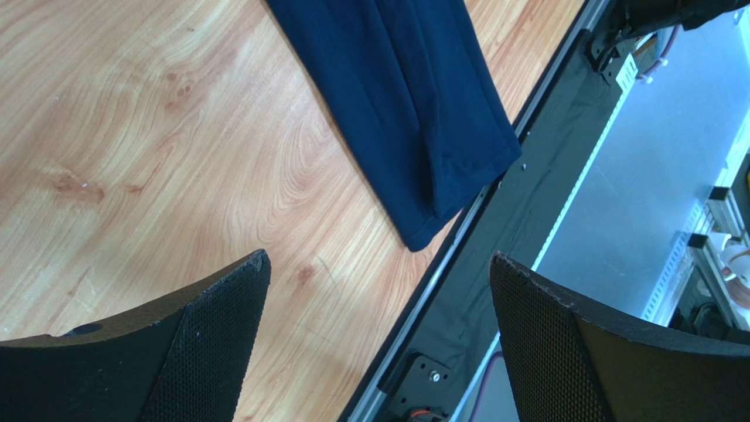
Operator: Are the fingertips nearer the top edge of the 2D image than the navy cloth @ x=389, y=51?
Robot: no
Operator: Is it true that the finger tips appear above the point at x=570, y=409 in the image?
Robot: yes
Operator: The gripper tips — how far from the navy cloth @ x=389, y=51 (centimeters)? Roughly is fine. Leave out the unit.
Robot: 23
